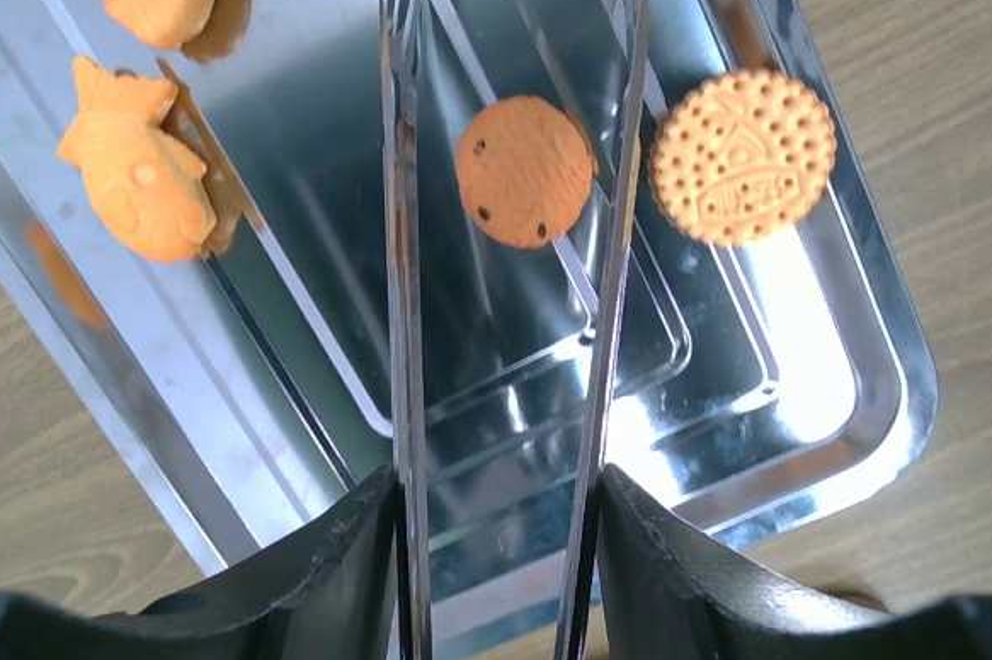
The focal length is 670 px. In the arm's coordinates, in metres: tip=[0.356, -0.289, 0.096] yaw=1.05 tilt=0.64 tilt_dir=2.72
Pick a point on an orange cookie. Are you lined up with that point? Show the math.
Orange cookie: at (524, 165)
Going straight down, the gripper lands at: (519, 392)
Gap right in the image ≈ 0.003 m
Gap up in the image ≈ 0.073 m
Image right, in the arm's axes = (cos(yaw), sin(yaw)) = (cos(1.05), sin(1.05)) = (0.498, 0.867)
Image up, in the arm's axes = (-sin(yaw), cos(yaw)) = (-0.867, 0.498)
Move = gap right × image right + gap up × image up = 0.003 × (0.498, 0.867) + 0.073 × (-0.867, 0.498) = (-0.062, 0.039) m
Target = tip + move = (0.356, -0.289) + (-0.062, 0.039) = (0.294, -0.250) m
Length of the move = √((-0.062)² + 0.039²) = 0.073 m
Lined up (within 0.02 m)? 0.073 ≥ 0.02, so no
